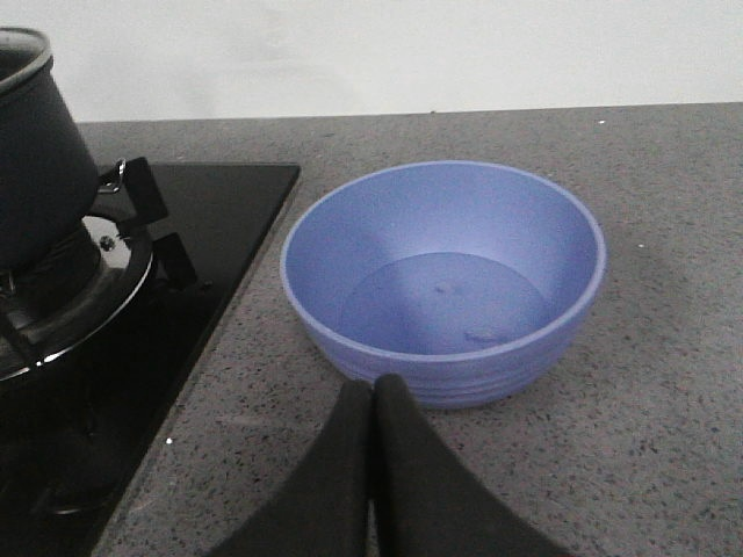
The off-center distance of the bowl at <449, 275> from the gripper centerline is 0.046 m right.
The sideways correction needed to align the end effector with the pot at <48, 168> is 0.173 m left.
The forward distance from the fingertips along the gripper's axis to the bowl at <449, 275> is 0.210 m.
Ignoring sideways offset, the pot at <48, 168> is ahead of the fingertips along the gripper's pointing direction by 0.210 m.
